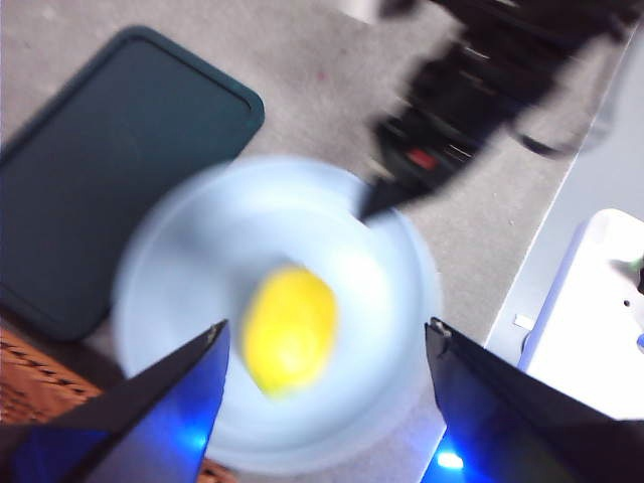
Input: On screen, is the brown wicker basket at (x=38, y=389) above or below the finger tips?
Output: below
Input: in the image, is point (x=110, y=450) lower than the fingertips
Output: yes
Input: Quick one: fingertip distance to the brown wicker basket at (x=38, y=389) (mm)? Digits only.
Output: 262
